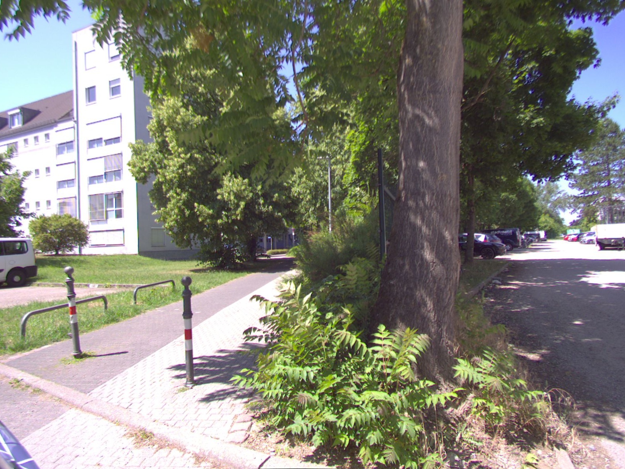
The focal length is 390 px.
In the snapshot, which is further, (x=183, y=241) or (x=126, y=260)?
(x=126, y=260)

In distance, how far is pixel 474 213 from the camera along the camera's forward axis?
16073mm

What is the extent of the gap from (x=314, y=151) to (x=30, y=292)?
13.7m

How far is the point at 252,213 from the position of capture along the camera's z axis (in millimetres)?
18423

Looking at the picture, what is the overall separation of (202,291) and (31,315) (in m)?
4.44

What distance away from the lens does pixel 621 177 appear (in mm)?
52596

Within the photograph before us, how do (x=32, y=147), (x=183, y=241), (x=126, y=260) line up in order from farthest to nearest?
(x=32, y=147)
(x=126, y=260)
(x=183, y=241)

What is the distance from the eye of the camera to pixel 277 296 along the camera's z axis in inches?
386

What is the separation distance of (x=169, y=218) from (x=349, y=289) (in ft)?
46.1

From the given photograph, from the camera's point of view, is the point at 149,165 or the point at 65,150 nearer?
the point at 149,165

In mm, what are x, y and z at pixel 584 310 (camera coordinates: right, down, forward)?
(4955, 1340, 7234)

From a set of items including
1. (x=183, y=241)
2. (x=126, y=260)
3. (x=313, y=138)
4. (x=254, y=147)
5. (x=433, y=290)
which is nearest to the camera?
(x=313, y=138)

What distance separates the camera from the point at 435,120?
284 cm

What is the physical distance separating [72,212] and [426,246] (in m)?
38.8

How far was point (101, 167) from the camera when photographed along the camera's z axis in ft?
108

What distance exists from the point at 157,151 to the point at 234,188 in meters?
5.39

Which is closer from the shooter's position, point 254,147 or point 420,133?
point 420,133

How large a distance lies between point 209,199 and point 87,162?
22.0m

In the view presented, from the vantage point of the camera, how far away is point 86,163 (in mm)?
33579

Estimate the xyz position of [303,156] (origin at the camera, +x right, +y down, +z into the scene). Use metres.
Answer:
(-0.09, -0.74, 3.83)

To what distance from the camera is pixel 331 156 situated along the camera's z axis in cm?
397

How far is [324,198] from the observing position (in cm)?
1795

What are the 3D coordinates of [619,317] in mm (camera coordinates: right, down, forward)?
(5027, 1324, 6517)
